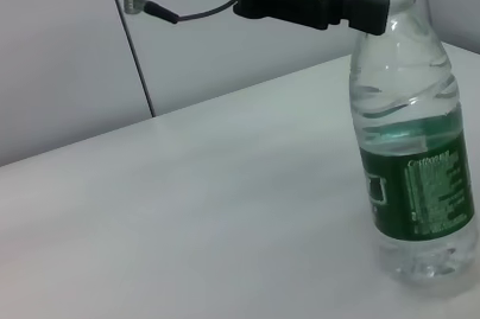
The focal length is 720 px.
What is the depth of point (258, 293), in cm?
45.3
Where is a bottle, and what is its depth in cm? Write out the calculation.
Pixel: (403, 84)
Endpoints: (355, 128), (461, 114)
Size in pixels = sqrt((461 - 355)^2 + (128 - 114)^2) = 107 px
True size: about 5.7 cm
Distance from the camera = focal length * true size / size in pixels = 720 * 5.7 / 107 = 38.4 cm
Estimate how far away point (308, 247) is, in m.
0.491
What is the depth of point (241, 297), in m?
0.452
